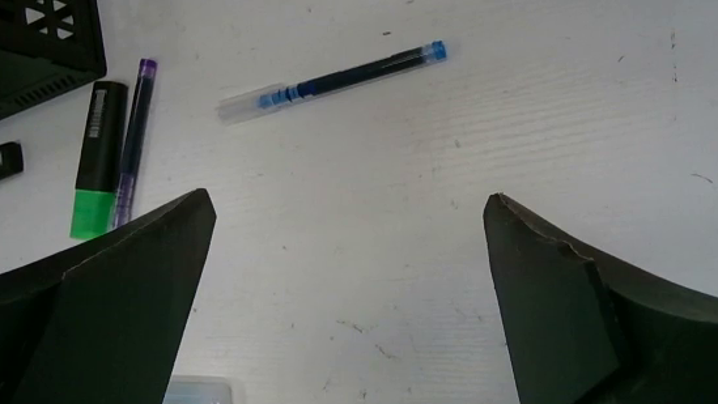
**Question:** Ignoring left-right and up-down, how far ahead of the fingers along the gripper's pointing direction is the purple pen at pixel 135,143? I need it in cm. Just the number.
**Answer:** 13.0

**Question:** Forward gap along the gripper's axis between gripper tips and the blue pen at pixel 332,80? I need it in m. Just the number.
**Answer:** 0.131

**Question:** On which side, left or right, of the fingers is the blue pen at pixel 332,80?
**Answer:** left

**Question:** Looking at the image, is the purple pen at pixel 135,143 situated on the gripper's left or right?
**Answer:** left

